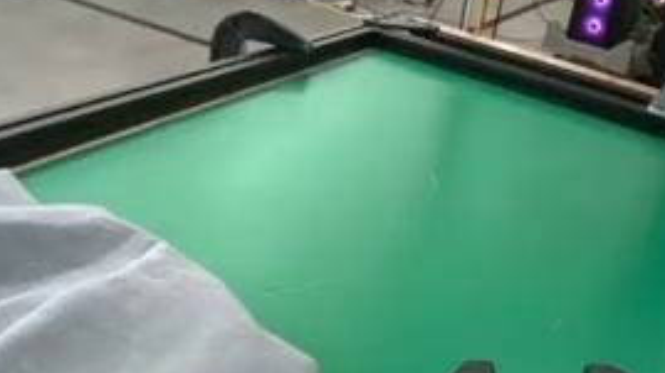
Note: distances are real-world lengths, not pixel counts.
How far is the point at (295,216) away from the point at (50,25)? Answer: 307.9 cm
Is distance camera to the point at (295,216) smaller than 70 cm? Answer: yes
The point at (11,238) is it farther from camera than the point at (201,139)? Answer: no
The point at (50,25): less than 760 cm from camera? Answer: yes
Distance between the point at (245,144) and the point at (530,354) please Answer: 26.1 cm
Does the point at (530,354) or the point at (245,144) sit farther from the camera? Answer: the point at (245,144)
What's the camera's distance to the point at (384,354)? Answer: 36.8 cm
